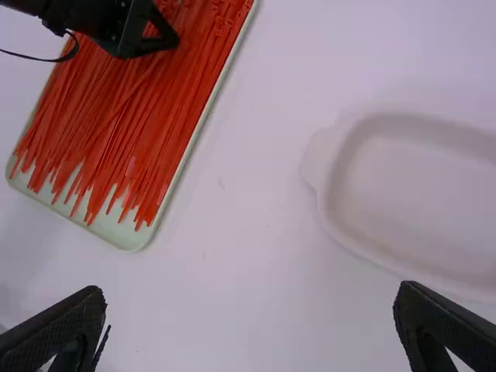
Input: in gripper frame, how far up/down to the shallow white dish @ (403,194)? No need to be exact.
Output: 6 cm down
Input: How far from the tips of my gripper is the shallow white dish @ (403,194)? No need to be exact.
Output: 26 cm
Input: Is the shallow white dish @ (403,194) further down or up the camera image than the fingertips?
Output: up
